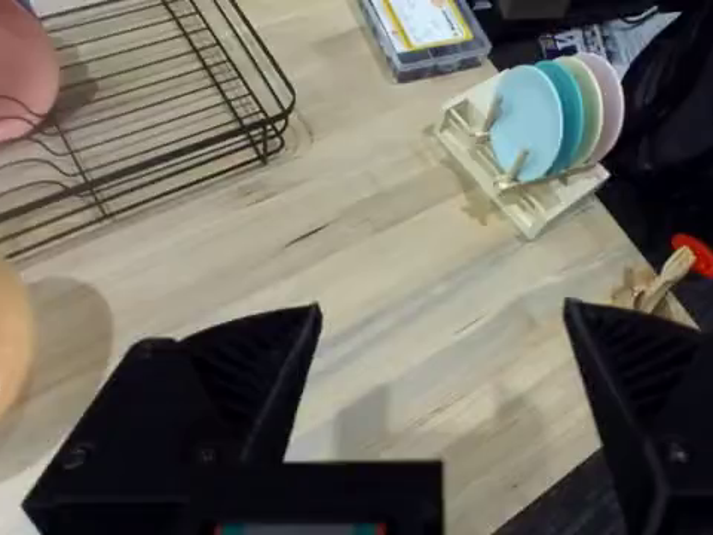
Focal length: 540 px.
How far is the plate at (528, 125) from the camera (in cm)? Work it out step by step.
Actual span ≈ 11.2 cm
Opposite edges: (526, 66), (526, 180)
Span in pixels = 180 - 66 = 114 px
Depth = focal length * actual span / span in pixels = 540 * 11.2 / 114 = 53.1 cm
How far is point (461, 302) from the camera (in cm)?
58.9
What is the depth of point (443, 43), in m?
0.688
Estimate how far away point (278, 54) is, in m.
0.676
